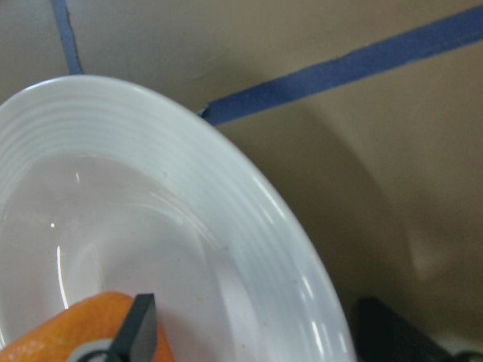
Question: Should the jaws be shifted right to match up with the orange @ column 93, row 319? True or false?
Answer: False

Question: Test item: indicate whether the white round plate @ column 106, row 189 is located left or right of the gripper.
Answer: left

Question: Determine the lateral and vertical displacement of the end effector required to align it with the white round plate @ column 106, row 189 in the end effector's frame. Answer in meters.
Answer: 0.066 left; 0.048 up

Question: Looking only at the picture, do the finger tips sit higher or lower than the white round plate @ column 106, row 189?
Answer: Lower

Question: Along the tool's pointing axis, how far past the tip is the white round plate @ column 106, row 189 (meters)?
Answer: 0.013

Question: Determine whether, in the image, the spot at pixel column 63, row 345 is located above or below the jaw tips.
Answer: Below

